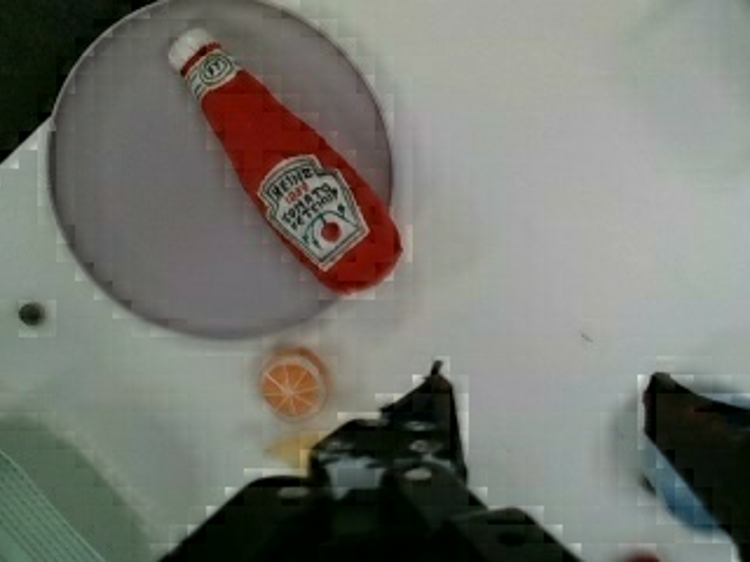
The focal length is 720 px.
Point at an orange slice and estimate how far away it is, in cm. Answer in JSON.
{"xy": [294, 380], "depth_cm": 52.5}
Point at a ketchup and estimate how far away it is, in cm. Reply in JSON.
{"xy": [324, 214], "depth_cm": 47.1}
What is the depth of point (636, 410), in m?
0.534
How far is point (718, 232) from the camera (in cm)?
54.4
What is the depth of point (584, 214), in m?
0.542
